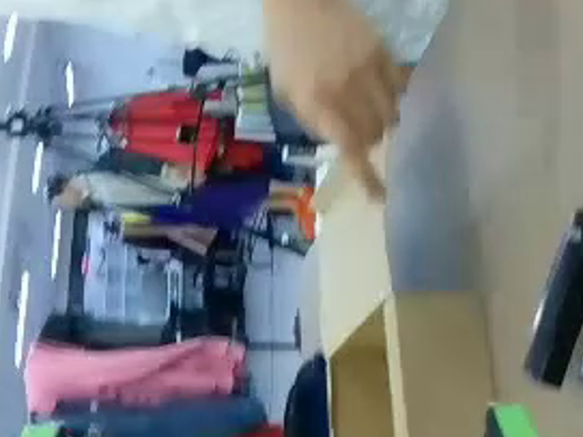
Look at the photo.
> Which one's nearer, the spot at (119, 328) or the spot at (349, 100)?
spot at (349, 100)
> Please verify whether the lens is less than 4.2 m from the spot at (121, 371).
yes
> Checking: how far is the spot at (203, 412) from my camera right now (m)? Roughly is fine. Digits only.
2.2
